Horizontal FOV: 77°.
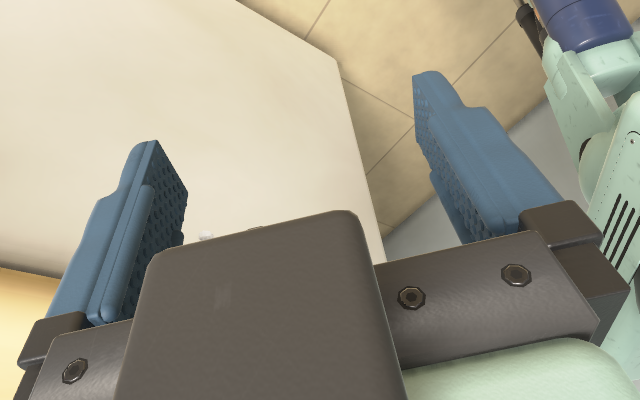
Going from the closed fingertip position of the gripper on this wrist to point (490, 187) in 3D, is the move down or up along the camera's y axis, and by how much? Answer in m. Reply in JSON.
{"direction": "down", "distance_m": 0.021}

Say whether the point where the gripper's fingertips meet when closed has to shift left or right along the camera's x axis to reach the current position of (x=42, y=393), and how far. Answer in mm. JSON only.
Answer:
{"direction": "left", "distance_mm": 37}

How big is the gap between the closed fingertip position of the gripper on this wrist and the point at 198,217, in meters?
0.349

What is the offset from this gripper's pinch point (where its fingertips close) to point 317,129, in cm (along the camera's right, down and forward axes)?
(0.6, -11.1, 61.7)

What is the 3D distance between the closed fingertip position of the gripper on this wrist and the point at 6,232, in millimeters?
326

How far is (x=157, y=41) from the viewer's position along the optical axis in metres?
0.655

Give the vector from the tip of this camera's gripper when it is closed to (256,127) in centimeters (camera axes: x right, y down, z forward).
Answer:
(-9.3, -9.5, 50.5)

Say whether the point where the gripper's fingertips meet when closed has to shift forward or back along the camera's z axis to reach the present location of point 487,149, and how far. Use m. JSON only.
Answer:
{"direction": "back", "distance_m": 0.050}

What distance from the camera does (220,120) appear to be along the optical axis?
0.618m

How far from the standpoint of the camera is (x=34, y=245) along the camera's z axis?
0.354 meters

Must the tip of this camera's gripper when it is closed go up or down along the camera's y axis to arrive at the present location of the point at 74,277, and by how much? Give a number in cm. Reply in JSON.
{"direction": "down", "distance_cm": 4.4}

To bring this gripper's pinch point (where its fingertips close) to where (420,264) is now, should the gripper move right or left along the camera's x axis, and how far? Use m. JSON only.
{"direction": "right", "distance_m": 0.029}

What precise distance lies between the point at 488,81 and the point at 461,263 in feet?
4.199

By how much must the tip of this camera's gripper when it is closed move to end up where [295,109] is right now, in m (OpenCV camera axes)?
(-0.036, -0.149, 0.617)

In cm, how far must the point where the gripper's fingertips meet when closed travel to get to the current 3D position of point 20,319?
27.1

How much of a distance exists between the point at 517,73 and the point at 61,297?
1330 mm

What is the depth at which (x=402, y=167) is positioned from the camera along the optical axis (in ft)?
4.685

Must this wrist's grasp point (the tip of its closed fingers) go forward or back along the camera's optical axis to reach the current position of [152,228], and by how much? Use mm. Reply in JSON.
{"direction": "back", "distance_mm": 27}

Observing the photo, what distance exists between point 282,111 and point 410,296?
701 mm

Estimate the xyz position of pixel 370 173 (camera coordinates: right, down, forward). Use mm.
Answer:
(179, -94, 1434)
